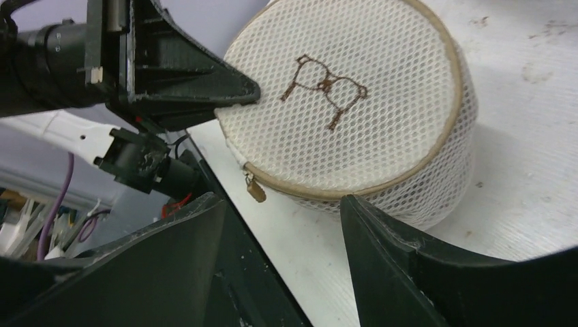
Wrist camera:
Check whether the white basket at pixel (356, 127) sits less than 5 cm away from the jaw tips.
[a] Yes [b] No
[b] No
